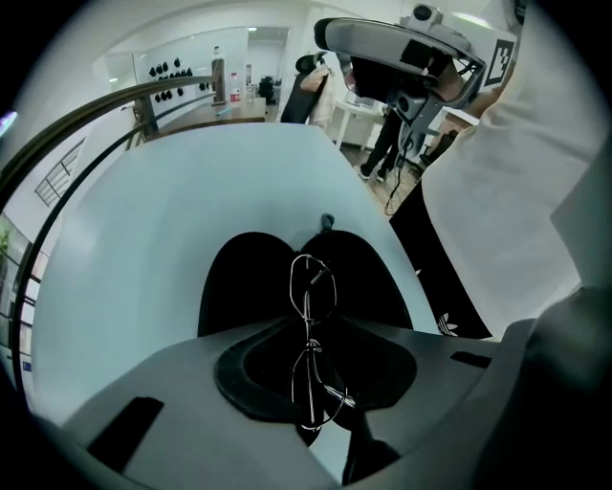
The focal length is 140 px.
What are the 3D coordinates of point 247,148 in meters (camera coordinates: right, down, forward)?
(-0.143, -0.216, 0.279)

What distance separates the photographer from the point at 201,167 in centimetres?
22.8

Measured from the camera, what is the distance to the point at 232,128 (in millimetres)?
347

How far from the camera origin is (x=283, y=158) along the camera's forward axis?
0.887ft

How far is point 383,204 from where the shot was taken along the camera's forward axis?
1.438m

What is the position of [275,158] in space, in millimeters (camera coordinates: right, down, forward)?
(-70, -175, 267)

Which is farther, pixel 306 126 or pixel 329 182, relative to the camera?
pixel 306 126

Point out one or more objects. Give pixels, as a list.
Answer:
- black oval glasses case [240,282]
- thin wire-framed glasses [313,286]

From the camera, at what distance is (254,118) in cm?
50.3

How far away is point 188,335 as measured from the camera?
0.107 m

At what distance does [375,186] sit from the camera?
158.9cm

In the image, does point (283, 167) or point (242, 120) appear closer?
point (283, 167)

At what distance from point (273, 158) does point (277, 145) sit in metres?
0.065

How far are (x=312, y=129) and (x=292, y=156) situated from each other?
0.211 m

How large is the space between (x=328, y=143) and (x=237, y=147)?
0.761 feet

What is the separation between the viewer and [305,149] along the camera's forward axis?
0.303m

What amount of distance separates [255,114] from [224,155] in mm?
521
